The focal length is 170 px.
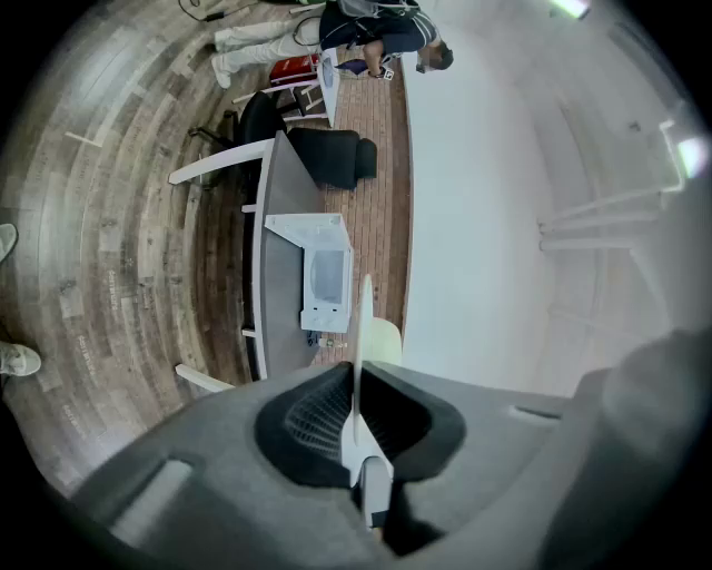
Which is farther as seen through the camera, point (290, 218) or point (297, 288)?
point (297, 288)

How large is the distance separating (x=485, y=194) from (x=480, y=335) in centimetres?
122.2

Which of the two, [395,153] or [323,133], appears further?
[395,153]

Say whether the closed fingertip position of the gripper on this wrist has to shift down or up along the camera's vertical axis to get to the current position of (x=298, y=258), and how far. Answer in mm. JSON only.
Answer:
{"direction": "up", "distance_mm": 178}

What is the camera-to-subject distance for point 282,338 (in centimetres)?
65.9

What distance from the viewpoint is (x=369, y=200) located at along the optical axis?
129.1 centimetres

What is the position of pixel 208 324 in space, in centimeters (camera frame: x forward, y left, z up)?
(92.8, 102.7, -28.6)

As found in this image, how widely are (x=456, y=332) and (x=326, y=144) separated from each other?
5.986 feet

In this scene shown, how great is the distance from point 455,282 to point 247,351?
6.185 ft

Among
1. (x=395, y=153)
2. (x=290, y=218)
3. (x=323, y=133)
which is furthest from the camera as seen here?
(x=395, y=153)

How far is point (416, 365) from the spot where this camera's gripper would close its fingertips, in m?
1.43

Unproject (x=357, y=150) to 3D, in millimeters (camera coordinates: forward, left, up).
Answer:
(1130, -10, 1054)

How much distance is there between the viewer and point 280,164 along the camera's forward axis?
520 millimetres

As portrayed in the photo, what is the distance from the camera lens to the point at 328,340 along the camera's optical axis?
1345mm

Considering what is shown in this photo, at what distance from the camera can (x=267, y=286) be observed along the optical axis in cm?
54.0

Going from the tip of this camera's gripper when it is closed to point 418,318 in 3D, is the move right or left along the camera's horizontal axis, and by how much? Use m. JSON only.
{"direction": "right", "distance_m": 0.475}

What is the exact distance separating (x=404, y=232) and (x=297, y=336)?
1.10 m

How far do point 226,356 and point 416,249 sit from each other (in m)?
1.69

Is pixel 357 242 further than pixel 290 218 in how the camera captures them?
Yes

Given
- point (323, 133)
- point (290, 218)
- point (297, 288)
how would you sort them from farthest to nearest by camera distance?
point (323, 133) → point (297, 288) → point (290, 218)

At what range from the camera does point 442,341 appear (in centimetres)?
125.9

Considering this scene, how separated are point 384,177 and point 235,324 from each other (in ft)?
5.71

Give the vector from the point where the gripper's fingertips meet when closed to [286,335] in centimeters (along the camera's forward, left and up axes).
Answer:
(59.5, 32.3, -18.2)

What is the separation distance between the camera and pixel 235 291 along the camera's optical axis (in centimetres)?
119.7

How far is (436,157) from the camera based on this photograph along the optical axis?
43.33 inches

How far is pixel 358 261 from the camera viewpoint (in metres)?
1.34

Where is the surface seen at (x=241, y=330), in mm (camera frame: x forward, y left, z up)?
(1268, 994, -406)
